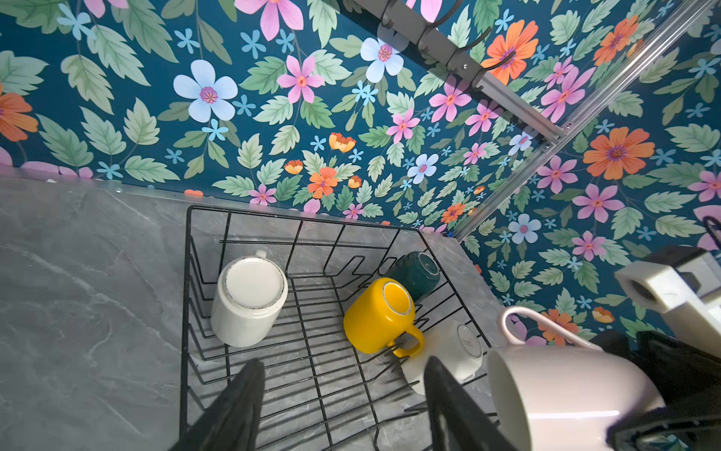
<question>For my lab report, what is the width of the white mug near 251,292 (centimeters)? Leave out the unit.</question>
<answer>7.7</answer>
